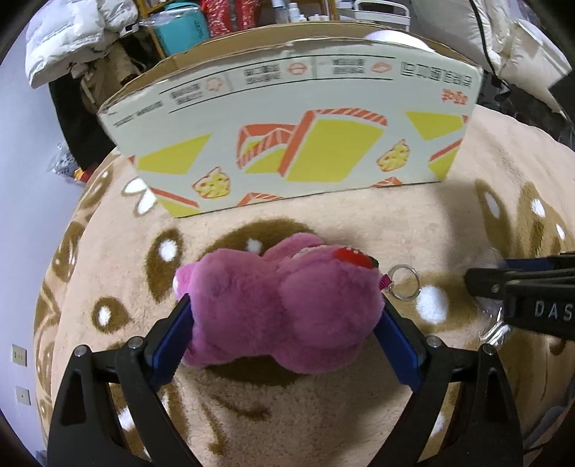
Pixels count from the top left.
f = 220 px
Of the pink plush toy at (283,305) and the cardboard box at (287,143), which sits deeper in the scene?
cardboard box

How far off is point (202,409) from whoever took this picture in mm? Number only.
101

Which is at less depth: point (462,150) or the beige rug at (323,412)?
beige rug at (323,412)

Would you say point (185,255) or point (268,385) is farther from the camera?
point (185,255)

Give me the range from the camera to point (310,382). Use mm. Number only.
104

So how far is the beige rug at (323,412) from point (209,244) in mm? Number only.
137

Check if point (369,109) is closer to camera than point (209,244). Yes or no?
yes

